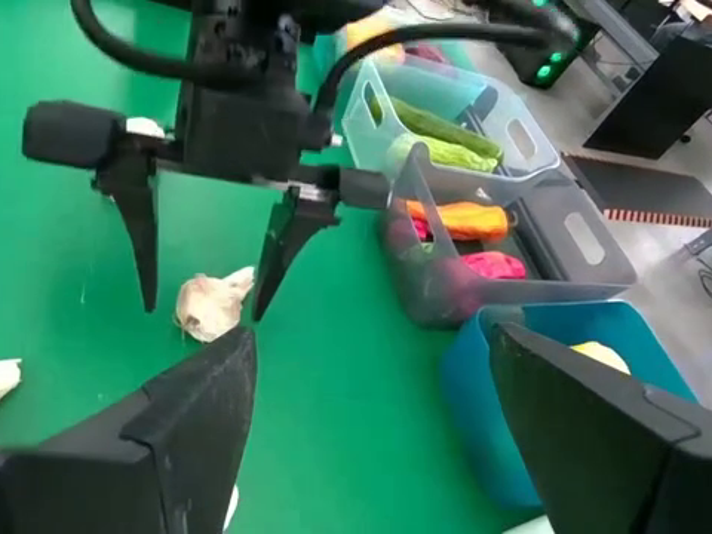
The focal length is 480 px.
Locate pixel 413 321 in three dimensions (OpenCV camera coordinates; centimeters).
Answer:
(4.6, 4.5, 40.1)

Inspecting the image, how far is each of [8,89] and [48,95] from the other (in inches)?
1.09

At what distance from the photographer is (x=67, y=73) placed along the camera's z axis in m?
0.398

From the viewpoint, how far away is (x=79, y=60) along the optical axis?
1.358 ft

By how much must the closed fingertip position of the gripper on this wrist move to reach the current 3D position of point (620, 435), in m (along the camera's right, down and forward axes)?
(0.033, 0.005, -0.042)

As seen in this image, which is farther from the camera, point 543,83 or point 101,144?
point 543,83

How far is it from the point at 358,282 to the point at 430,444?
13.6 centimetres

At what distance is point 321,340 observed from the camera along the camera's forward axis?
0.349 metres

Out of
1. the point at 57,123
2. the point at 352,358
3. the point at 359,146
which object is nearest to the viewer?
the point at 57,123

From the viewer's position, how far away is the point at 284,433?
29.5 cm

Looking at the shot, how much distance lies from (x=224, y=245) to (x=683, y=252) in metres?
3.020

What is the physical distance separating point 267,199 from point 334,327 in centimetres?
12.9

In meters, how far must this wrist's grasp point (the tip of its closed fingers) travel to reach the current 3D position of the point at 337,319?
0.259

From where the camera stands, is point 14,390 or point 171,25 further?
point 171,25

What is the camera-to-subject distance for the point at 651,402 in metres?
0.070

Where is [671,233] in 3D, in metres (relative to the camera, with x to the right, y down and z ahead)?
(1.767, -0.188, 2.809)

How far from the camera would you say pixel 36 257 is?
0.952ft

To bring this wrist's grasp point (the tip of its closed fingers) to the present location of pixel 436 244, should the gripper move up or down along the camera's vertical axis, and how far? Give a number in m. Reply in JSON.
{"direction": "up", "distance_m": 0.035}

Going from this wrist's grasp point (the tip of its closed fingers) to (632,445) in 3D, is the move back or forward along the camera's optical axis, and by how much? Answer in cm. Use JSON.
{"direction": "back", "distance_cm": 4.4}

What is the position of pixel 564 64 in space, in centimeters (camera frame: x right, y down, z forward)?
(136.9, -133.6, 324.7)

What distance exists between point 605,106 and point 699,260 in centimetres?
131.9

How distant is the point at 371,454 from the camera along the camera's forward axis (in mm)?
314

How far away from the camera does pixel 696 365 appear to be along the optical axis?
6.956 feet

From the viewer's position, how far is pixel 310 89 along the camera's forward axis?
1.786 ft

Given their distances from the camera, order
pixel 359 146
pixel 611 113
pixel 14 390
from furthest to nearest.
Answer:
pixel 611 113, pixel 359 146, pixel 14 390

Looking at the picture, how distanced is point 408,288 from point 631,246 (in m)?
2.515
